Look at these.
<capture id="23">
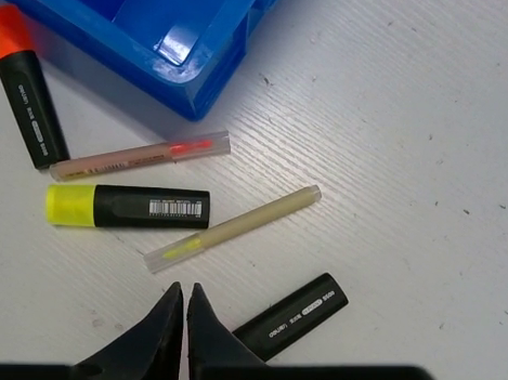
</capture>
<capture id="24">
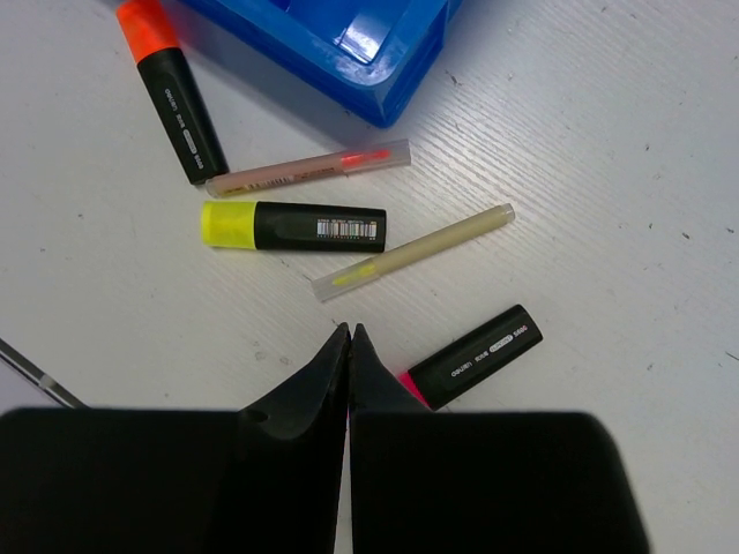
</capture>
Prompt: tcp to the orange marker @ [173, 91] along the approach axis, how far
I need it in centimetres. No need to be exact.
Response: 16

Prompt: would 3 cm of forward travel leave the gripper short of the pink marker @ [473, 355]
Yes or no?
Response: yes

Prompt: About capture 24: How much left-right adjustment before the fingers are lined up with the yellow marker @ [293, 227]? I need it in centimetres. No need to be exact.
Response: left by 4

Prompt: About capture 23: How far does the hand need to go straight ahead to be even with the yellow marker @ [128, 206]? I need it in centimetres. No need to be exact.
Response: 11

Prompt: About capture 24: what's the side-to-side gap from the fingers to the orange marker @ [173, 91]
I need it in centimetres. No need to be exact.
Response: left by 11

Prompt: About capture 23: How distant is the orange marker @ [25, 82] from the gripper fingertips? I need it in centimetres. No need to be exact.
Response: 20

